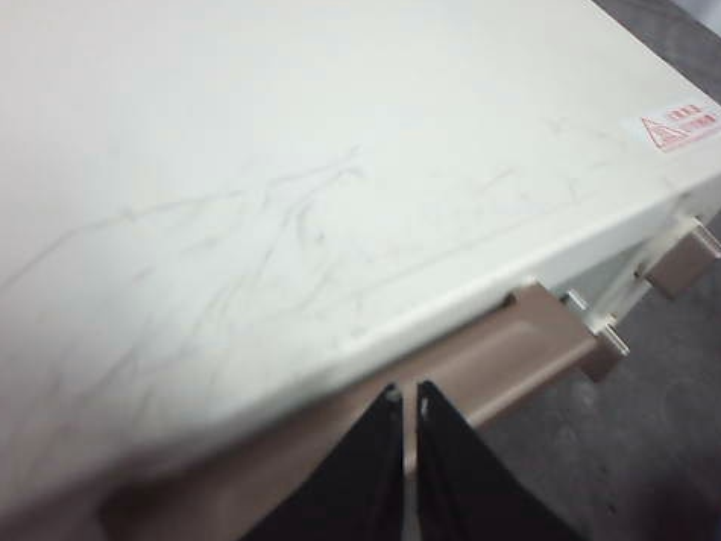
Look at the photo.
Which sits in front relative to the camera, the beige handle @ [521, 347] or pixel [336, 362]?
pixel [336, 362]
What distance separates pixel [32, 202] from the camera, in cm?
16.6
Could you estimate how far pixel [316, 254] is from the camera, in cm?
17.8
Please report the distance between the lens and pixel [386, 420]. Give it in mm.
103
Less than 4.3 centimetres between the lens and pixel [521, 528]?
No.
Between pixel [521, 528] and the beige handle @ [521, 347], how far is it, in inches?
4.7
